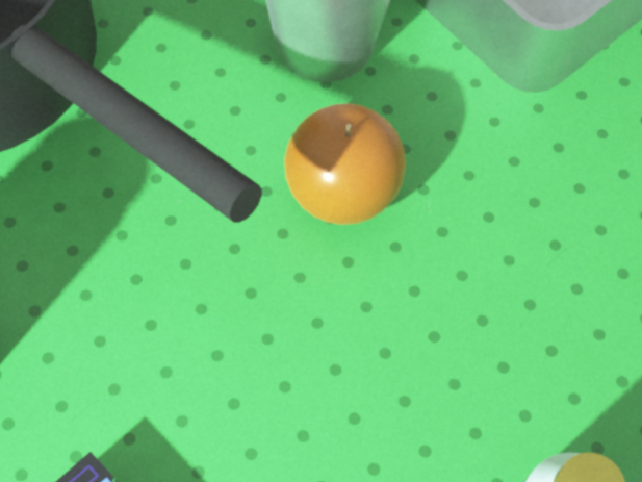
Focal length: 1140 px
Is the point at x=328, y=331 out past 300 millimetres from the camera? Yes
closer one? the point at x=207, y=198 / the point at x=6, y=319 The point at x=207, y=198
what is distance of the point at x=303, y=74 to the camera
In millimetres, please. 713 millimetres
